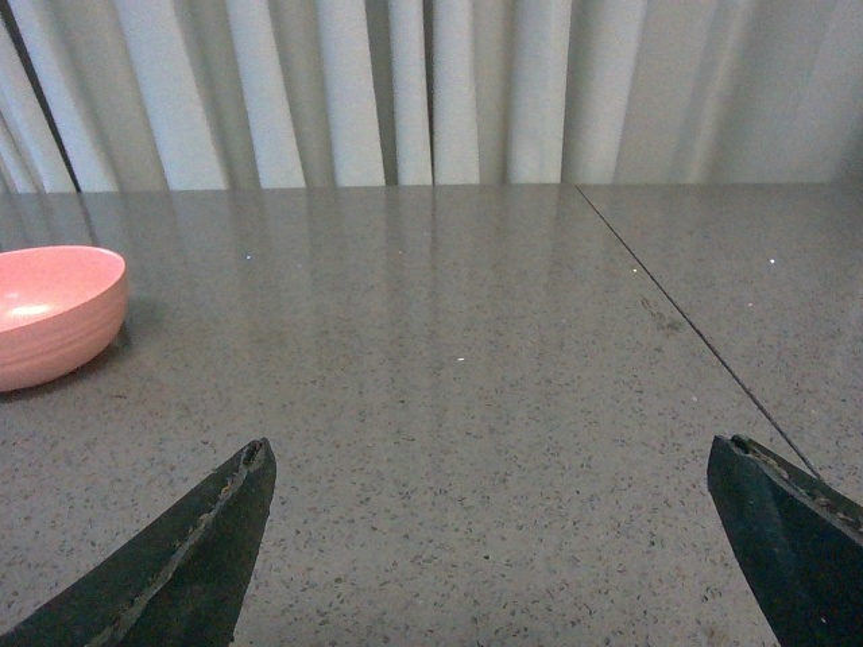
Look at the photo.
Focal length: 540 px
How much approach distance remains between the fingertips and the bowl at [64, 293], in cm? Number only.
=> 27.4
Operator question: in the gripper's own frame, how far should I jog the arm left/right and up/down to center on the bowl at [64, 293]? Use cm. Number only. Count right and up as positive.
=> [-27.8, -10.2]
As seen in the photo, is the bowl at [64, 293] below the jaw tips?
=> no
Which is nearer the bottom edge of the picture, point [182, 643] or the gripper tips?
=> point [182, 643]
